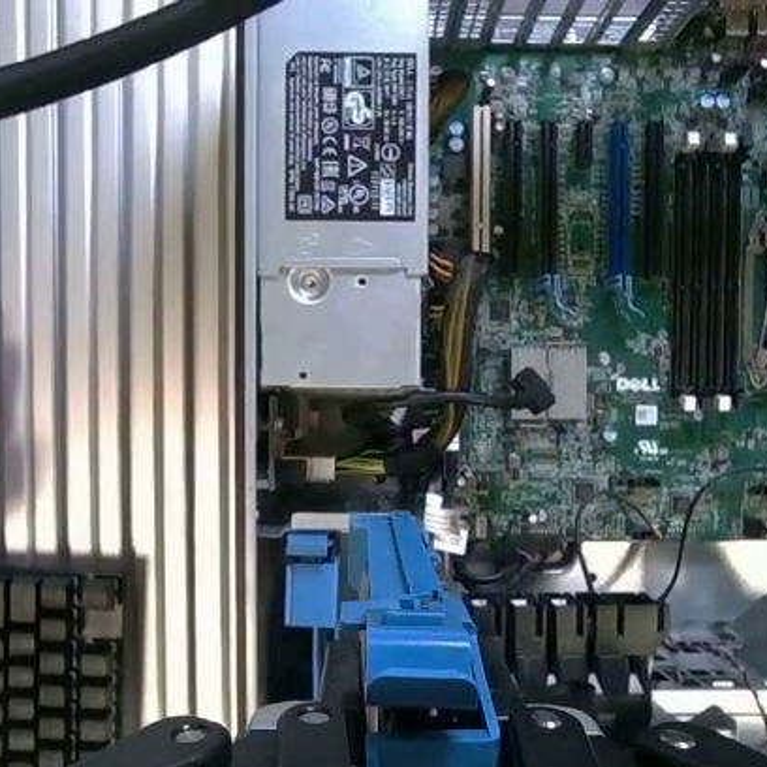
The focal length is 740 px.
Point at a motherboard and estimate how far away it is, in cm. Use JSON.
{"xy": [715, 220], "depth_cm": 43.1}
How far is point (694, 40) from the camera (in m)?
0.427
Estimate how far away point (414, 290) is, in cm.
28.8
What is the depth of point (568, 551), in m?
0.445
